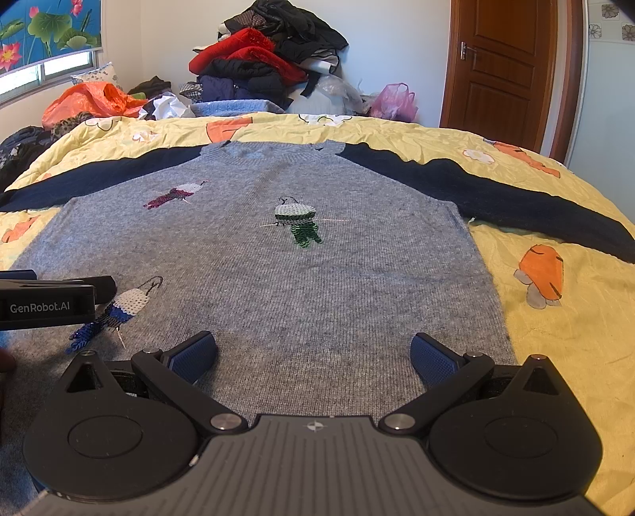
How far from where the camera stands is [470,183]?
0.971 feet

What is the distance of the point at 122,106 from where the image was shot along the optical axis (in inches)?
27.54

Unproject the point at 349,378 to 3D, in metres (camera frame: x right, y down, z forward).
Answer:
(0.016, 0.050, 0.124)

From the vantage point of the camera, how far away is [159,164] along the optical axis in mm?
340

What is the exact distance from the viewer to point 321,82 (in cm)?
153.2

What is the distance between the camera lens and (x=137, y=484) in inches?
1.29

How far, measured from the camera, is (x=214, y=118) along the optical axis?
0.582 meters

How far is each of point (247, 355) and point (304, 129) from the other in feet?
1.318

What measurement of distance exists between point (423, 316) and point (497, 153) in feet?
1.488

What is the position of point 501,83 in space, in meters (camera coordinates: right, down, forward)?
(1.377, -1.318, 1.514)

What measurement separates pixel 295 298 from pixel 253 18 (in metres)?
1.874

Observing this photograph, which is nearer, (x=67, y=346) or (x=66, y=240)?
(x=67, y=346)

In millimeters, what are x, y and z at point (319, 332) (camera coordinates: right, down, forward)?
(3, 33, 145)

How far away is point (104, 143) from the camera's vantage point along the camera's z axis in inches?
18.45

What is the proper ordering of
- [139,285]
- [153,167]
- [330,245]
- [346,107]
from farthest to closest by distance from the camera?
[346,107], [153,167], [330,245], [139,285]

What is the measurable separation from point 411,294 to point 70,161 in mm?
637

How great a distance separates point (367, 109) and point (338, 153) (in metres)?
1.608

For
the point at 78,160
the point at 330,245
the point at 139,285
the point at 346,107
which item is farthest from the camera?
the point at 346,107

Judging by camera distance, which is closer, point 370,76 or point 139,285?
point 139,285

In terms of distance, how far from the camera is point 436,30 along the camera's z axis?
4.764 ft

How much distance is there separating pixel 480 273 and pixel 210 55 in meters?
1.792

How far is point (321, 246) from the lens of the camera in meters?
0.204

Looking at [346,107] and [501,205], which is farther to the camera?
[346,107]
